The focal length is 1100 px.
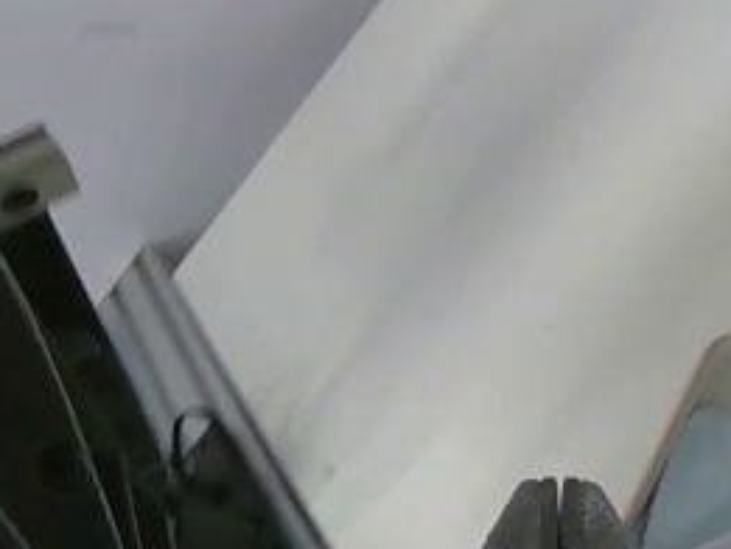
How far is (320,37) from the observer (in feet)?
2.700

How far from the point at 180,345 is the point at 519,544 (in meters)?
0.689

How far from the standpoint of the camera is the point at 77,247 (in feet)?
2.776

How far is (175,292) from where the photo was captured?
2.702 ft

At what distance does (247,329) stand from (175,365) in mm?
72

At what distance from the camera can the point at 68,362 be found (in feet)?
0.744

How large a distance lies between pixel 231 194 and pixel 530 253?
343 millimetres

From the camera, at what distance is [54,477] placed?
7.83 inches

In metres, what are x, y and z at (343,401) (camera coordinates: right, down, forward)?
(-0.012, 0.074, 0.642)

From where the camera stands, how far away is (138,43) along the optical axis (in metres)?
0.780

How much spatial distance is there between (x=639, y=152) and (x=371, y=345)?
193 millimetres

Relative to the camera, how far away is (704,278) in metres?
0.493

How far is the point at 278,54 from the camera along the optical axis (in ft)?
2.685

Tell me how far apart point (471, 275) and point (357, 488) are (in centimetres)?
13.2

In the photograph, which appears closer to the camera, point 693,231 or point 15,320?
point 15,320

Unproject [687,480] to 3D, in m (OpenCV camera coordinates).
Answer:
(0.123, 0.079, 0.404)

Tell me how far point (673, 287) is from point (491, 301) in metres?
0.114

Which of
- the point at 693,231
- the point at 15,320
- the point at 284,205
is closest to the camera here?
the point at 15,320

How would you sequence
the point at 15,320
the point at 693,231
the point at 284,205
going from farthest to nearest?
the point at 284,205 > the point at 693,231 > the point at 15,320

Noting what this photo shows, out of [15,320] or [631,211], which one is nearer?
[15,320]

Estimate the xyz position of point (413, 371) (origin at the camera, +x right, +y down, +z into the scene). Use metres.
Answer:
(0.027, 0.053, 0.609)

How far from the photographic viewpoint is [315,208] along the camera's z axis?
74.3 centimetres
